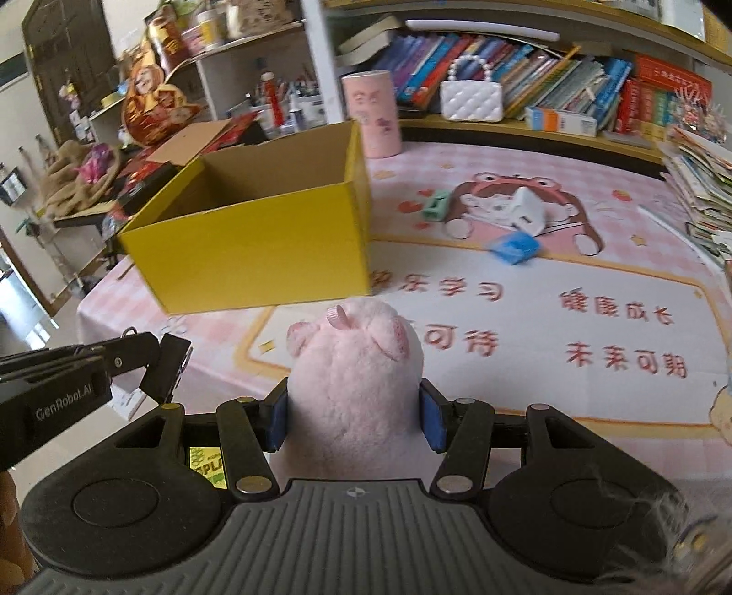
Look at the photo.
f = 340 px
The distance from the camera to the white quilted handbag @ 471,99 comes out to 56.5 cm.
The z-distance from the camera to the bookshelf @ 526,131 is 55.6 cm.
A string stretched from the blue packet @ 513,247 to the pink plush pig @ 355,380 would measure 28.0 cm.
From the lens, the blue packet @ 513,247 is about 32.3 cm away.
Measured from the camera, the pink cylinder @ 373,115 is 54.5 cm away.
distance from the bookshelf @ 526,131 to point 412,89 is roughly 27.1 cm
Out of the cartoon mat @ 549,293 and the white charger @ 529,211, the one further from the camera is the white charger.
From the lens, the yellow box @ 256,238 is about 28.7 cm away.
